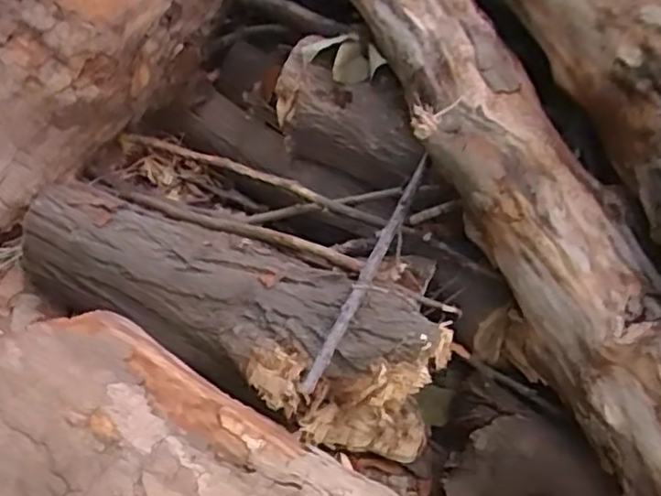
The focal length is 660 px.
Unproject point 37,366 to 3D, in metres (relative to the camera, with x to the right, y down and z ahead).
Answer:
(-0.294, 0.119, 0.667)

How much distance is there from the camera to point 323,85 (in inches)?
41.51

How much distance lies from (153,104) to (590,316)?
2.940ft

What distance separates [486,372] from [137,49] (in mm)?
745

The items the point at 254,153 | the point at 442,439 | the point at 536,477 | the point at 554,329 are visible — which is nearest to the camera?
the point at 554,329

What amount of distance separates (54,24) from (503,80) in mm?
659

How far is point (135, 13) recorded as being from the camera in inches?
42.46

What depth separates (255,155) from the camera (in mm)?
1217

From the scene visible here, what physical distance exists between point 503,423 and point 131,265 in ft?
1.746

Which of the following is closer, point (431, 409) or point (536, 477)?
point (536, 477)

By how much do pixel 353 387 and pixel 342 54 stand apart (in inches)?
21.14

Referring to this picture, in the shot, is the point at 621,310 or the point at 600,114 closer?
the point at 621,310

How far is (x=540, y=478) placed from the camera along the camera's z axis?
0.820 meters

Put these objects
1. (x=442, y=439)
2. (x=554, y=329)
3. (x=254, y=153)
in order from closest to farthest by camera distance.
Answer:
(x=554, y=329)
(x=442, y=439)
(x=254, y=153)

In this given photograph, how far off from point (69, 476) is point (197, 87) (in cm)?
88.1

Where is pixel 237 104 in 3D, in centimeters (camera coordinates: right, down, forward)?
(-18.5, -28.6, 132.5)

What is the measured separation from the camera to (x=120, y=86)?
1.084 metres

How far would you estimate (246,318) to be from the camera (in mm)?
822

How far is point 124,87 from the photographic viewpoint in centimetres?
109.1

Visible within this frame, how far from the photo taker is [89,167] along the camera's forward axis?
1.215 metres

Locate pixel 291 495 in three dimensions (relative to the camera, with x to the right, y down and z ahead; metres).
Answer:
(-0.033, 0.211, 0.566)

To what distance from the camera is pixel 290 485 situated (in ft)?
1.886

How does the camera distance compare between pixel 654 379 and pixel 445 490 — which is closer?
pixel 654 379
